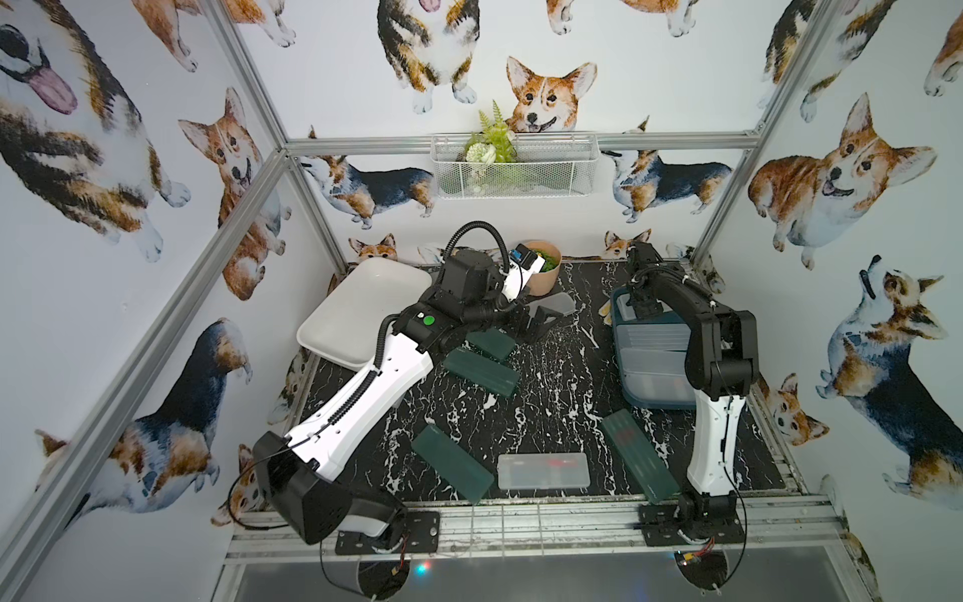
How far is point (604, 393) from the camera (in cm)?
94.7
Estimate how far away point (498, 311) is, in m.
0.664
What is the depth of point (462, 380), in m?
0.975
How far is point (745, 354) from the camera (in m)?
0.597
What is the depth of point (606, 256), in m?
1.275
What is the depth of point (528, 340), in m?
0.625
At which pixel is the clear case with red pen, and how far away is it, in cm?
(560, 470), 82.4 cm
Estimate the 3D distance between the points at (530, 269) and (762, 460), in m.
0.716
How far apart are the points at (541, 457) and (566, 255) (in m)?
0.679
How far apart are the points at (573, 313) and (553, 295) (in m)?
0.081
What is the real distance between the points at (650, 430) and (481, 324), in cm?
55.3
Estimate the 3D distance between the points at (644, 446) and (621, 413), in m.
0.085
